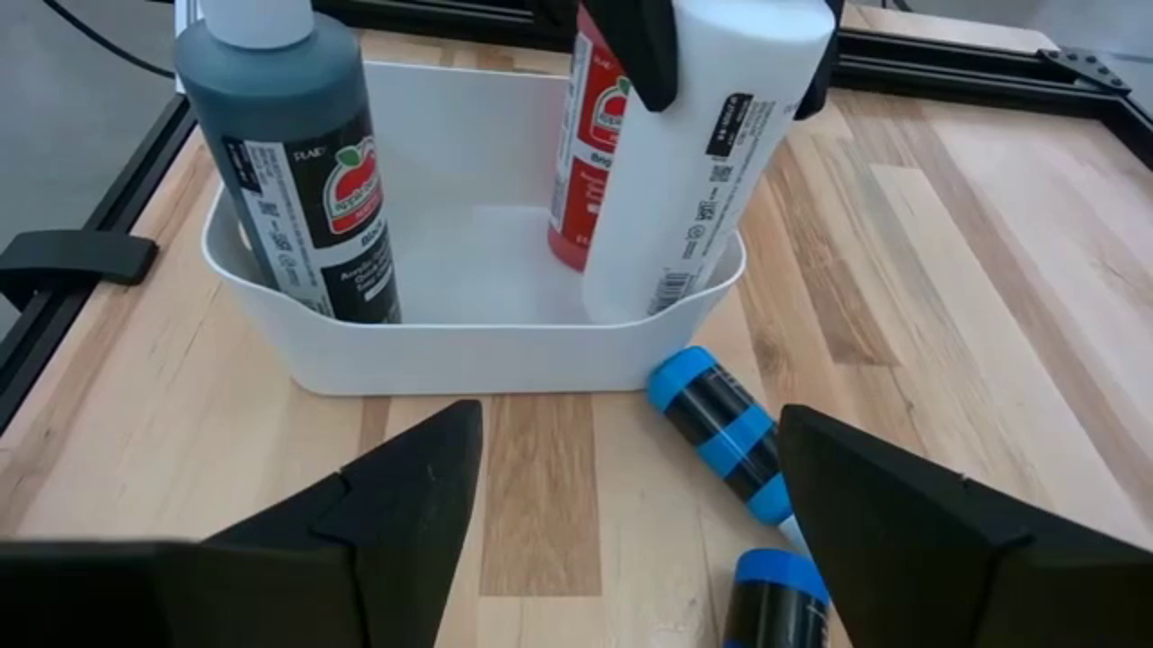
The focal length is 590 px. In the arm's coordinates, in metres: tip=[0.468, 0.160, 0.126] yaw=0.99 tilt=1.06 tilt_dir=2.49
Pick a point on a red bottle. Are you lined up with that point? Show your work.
Red bottle: at (599, 146)
Going straight down, the gripper lands at: (556, 613)
Error right in the picture ≈ 0.006 m
Error up in the picture ≈ 0.170 m
Picture right, in the arm's axes = (cos(yaw), sin(yaw)) = (cos(0.99), sin(0.99)) = (0.549, 0.836)
Picture up, in the arm's axes = (-sin(yaw), cos(yaw)) = (-0.836, 0.549)
Move = error right × picture right + error up × picture up = 0.006 × (0.549, 0.836) + 0.170 × (-0.836, 0.549) = (-0.139, 0.098) m
Goal = tip + move = (0.468, 0.160) + (-0.139, 0.098) = (0.329, 0.258) m
Length of the move = √((-0.139)² + 0.098²) = 0.170 m
Lined up (within 0.02 m)? 0.170 ≥ 0.02, so no
